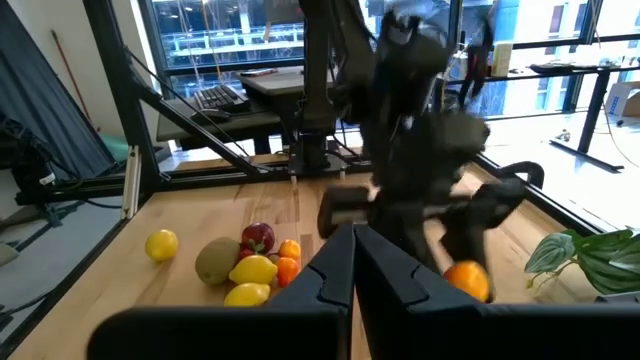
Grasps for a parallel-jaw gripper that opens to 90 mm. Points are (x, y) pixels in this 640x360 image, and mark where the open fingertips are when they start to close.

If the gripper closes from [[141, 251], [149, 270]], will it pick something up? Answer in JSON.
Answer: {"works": false, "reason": "slips"}

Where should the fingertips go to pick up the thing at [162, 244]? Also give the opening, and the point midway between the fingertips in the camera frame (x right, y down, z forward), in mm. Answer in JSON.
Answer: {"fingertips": [[139, 258], [187, 246]], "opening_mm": 66, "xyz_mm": [-241, 108, 478]}

